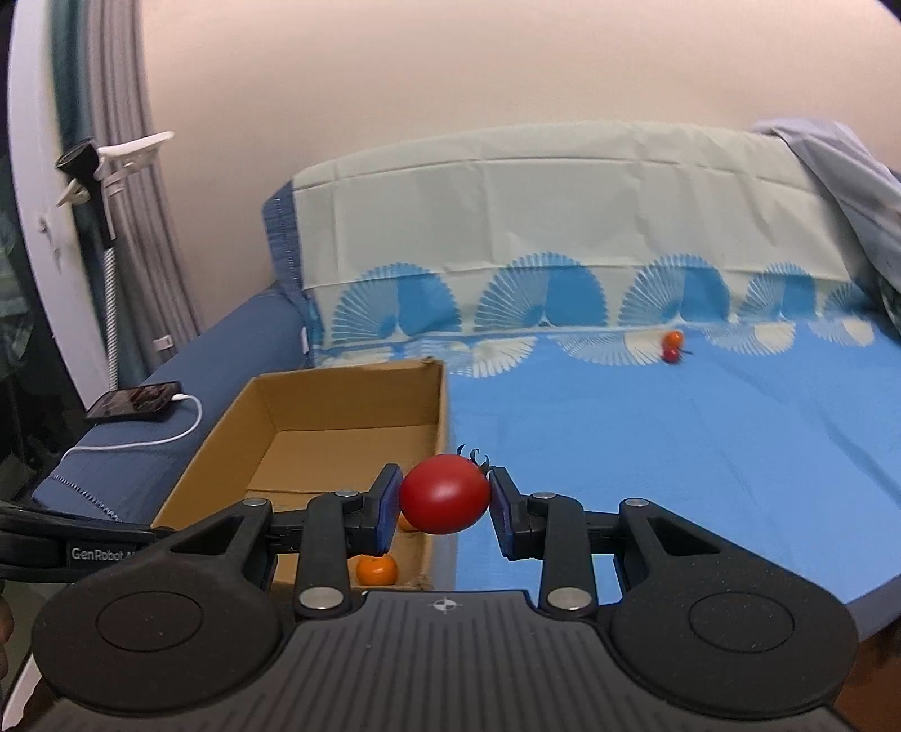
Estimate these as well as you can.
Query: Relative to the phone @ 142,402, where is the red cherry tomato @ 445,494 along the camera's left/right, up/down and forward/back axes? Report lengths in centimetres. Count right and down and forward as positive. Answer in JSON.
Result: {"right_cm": 40.7, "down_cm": 0.3, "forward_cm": -32.9}
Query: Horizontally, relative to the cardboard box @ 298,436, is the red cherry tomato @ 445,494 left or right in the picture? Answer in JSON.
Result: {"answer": "right"}
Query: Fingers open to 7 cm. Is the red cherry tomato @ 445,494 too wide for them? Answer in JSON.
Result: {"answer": false}
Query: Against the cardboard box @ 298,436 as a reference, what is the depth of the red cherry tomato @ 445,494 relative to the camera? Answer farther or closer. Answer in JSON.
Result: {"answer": "closer"}
